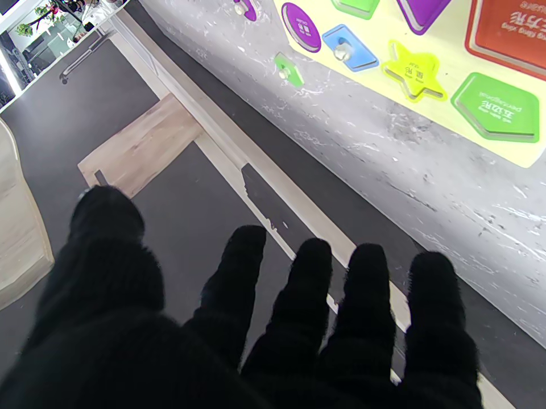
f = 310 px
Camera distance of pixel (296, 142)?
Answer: Close to 63.4 cm.
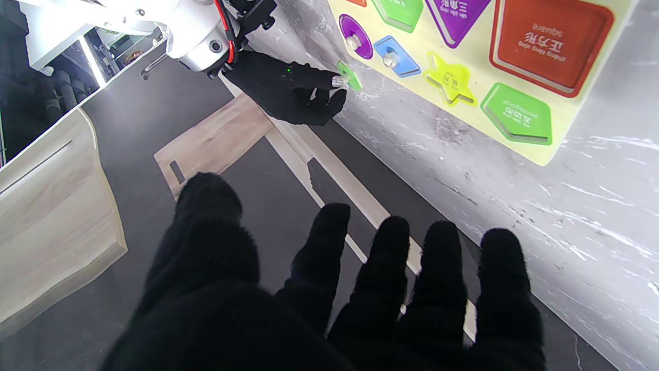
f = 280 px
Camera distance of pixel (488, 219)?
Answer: Close to 35.5 cm.
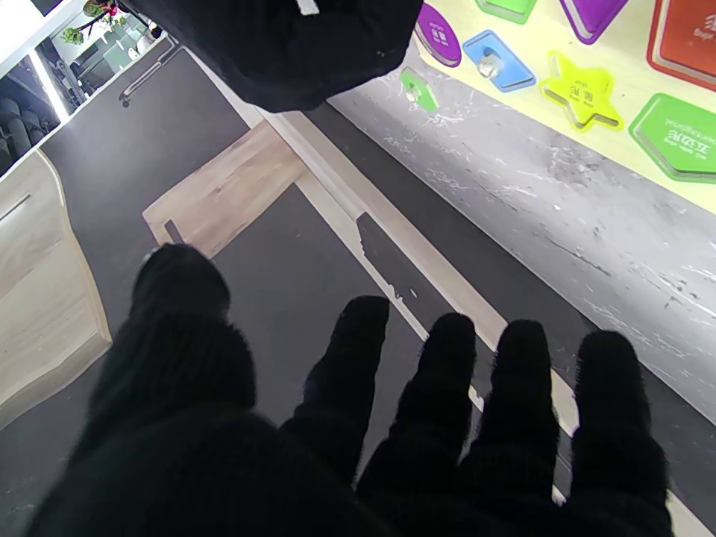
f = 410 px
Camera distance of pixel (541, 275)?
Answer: Close to 50.8 cm.
